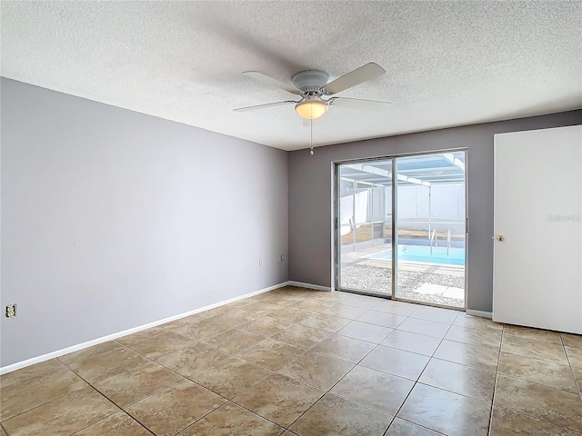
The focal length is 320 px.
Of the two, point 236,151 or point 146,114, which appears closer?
point 146,114

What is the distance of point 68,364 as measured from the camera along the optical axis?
270cm

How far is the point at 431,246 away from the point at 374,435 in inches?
127

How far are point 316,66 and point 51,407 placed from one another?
298 centimetres

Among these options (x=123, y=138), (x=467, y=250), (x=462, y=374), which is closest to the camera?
(x=462, y=374)

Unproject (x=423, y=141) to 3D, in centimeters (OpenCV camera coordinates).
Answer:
(179, -104, 433)

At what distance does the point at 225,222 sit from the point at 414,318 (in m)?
2.74

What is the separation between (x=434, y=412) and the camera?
2029mm

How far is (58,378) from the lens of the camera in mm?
2484

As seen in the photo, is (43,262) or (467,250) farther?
(467,250)

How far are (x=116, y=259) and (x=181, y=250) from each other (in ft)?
2.54

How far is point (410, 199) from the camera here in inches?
182

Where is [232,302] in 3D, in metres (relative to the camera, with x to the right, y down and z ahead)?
(-0.84, 1.20, 4.55)

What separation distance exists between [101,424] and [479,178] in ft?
14.3

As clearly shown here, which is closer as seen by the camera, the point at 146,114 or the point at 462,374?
the point at 462,374

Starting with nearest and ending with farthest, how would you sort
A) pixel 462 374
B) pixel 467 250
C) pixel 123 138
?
1. pixel 462 374
2. pixel 123 138
3. pixel 467 250

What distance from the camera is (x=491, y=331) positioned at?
11.2 feet

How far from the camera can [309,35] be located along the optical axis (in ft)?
6.48

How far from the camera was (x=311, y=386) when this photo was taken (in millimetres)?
2352

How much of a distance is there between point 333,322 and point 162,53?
3.12 meters

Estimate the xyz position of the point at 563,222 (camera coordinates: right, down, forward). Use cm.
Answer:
(284, 5, 333)

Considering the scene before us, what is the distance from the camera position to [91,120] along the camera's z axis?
3090 mm

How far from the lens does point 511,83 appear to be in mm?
2686
